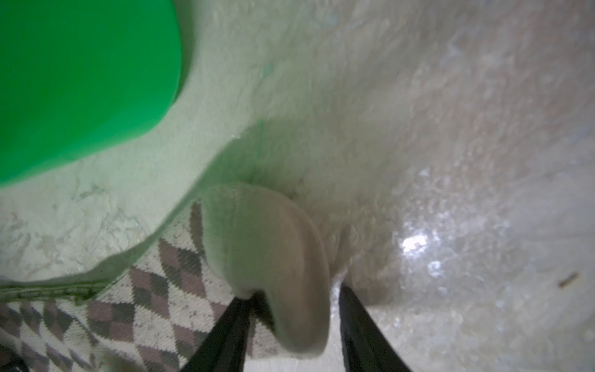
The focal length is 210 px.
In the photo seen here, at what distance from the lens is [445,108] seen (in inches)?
2.79

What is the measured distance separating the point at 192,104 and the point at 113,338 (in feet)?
0.46

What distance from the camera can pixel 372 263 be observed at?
0.09 meters

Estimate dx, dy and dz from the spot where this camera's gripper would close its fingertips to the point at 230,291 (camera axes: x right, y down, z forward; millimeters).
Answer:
(-30, -5, 1)

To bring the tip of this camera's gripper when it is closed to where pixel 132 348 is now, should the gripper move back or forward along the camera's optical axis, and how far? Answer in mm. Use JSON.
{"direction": "forward", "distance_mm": 31}

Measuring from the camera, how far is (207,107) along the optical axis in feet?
0.30

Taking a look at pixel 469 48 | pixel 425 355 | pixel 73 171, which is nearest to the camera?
pixel 469 48

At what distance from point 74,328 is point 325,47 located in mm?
210

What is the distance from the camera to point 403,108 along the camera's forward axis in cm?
7.4

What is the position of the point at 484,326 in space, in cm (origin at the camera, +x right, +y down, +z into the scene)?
(8.0, 5.6, 8.7)

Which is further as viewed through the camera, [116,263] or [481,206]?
[116,263]

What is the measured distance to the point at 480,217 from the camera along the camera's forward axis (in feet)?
0.25

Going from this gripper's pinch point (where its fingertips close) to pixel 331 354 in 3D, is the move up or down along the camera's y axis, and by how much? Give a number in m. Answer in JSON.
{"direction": "down", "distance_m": 0.033}

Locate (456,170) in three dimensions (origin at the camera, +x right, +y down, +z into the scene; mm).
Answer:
(59, -5, 75)

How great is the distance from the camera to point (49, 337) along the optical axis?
15.0cm

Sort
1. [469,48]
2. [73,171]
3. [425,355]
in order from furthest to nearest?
[73,171] > [425,355] > [469,48]

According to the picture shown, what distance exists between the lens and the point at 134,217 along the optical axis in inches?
4.63

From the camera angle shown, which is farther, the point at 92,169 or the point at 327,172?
the point at 92,169

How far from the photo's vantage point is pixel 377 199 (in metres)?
0.08

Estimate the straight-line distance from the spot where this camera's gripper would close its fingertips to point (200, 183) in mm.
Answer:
69

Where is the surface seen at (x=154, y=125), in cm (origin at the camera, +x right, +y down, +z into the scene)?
(-6.1, -2.4, 9.2)

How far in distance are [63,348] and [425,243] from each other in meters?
0.24

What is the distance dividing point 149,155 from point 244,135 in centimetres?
5.4

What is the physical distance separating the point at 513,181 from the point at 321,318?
85mm

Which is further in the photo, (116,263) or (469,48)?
(116,263)

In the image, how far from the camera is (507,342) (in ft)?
0.28

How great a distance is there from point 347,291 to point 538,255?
0.07 meters
